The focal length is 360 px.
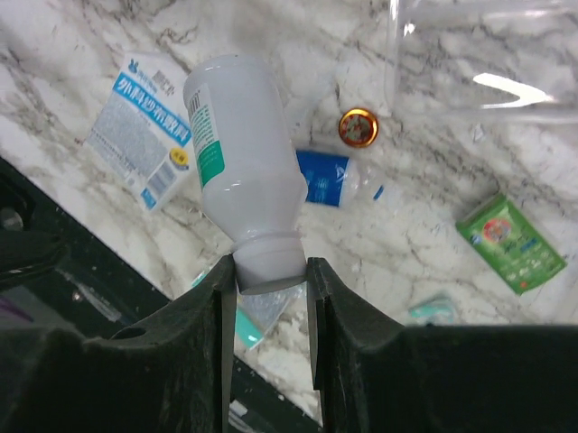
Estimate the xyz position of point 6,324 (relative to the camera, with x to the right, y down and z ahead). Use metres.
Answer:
(-0.351, 0.131, 0.434)

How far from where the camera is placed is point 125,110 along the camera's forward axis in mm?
267

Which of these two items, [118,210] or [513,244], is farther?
[118,210]

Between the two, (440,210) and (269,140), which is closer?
(269,140)

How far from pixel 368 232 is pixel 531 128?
0.383ft

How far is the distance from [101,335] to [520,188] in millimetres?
413

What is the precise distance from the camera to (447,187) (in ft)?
0.76

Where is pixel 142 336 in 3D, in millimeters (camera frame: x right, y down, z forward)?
(-29, 23, 68)

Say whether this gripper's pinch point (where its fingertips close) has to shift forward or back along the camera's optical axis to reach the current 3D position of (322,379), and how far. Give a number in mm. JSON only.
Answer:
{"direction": "back", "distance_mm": 50}

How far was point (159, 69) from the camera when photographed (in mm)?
246

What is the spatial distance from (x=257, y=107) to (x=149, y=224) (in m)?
0.21

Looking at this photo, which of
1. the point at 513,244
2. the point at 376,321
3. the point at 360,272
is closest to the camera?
the point at 376,321

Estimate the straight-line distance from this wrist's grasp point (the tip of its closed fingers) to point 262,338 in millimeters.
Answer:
179

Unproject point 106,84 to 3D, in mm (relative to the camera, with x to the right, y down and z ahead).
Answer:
(-148, -107, 282)

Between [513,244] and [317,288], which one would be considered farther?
[513,244]

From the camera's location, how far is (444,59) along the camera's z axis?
20.7cm

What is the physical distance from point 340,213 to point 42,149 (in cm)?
28.0

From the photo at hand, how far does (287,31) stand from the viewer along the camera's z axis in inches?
8.99

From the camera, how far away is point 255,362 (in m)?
0.33

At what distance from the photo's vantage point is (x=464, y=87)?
0.21 meters

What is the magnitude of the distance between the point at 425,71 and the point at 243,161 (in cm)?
14.2

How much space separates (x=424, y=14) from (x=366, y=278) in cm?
17.7

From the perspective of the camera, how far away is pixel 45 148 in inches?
12.76

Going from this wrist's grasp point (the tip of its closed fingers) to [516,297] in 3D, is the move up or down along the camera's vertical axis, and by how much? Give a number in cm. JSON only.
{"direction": "down", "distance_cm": 3.6}

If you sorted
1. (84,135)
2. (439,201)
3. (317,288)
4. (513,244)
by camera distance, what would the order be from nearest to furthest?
(317,288)
(513,244)
(439,201)
(84,135)

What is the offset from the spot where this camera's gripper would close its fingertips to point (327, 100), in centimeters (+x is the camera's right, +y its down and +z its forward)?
(3.1, -9.6, 8.6)

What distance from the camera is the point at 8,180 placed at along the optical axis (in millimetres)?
349
